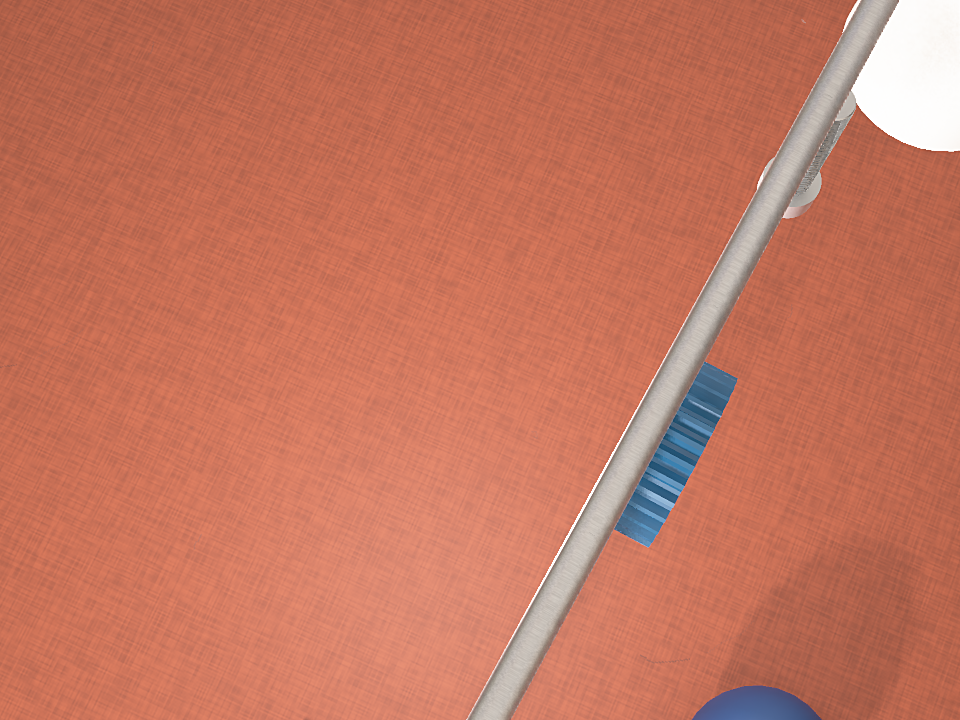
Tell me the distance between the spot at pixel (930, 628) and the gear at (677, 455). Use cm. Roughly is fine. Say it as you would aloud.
Forty-five centimetres.

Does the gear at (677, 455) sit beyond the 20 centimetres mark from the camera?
Yep.

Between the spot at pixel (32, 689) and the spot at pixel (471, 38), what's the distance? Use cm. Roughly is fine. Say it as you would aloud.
Forty-two centimetres.

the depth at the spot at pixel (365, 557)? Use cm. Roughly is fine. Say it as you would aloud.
Seventy-seven centimetres.

